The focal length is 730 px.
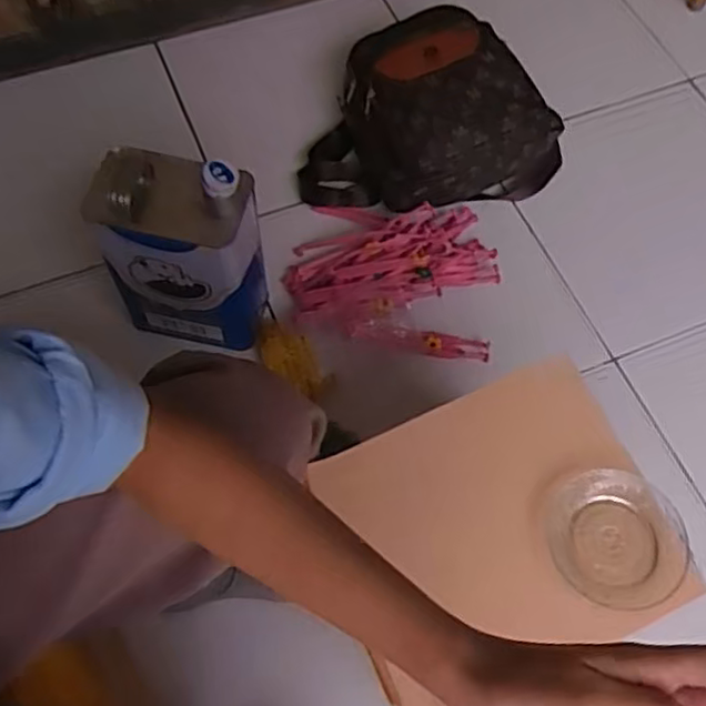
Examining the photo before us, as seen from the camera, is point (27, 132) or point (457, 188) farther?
point (27, 132)

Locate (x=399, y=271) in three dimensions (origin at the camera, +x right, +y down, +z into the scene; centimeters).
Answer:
(5.9, -10.4, 93.9)

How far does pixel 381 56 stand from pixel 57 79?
21.03 inches

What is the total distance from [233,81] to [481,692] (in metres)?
1.10

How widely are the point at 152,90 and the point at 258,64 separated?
17.7cm

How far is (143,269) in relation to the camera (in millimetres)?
809

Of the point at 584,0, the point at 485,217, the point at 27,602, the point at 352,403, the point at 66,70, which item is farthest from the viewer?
the point at 584,0

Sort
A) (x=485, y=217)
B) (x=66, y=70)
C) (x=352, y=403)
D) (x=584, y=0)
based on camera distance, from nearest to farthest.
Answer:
(x=352, y=403) < (x=485, y=217) < (x=66, y=70) < (x=584, y=0)

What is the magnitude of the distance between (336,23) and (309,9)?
0.177 feet

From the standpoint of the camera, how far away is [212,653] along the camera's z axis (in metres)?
0.77

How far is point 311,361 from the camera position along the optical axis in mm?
935

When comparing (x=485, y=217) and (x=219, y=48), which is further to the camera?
(x=219, y=48)

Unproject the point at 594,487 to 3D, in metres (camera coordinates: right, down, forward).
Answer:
(0.206, 0.115, 0.626)

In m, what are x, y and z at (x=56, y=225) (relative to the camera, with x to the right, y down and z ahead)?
(-0.531, -0.227, 1.312)

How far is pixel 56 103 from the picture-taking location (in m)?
1.19

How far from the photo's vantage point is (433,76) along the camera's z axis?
949 mm

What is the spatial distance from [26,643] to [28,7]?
884 mm

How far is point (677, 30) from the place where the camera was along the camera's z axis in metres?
1.23

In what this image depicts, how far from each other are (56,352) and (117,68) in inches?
37.47

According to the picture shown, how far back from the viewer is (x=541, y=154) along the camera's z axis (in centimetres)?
100.8

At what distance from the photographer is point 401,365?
92.9 centimetres

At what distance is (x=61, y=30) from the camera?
103.4 centimetres

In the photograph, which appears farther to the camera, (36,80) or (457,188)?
(36,80)
